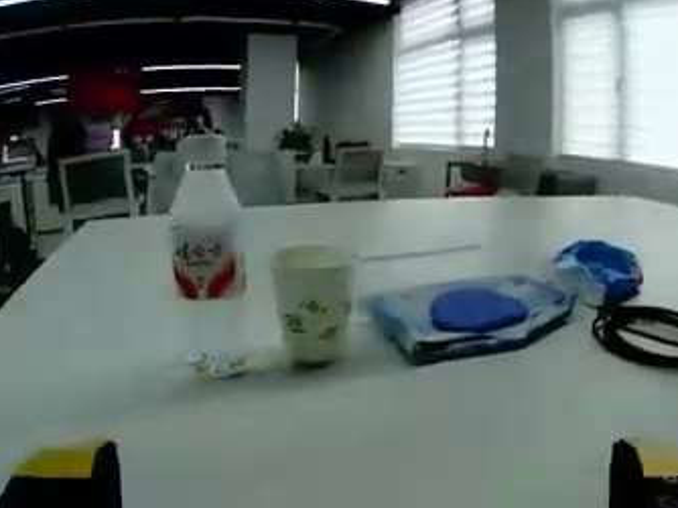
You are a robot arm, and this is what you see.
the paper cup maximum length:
4.0 inches
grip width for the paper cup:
2.2 inches
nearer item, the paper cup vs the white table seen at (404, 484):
the white table
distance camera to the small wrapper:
12.0 inches
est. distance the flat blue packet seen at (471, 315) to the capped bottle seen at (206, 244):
9.9 inches
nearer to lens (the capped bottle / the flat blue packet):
the capped bottle
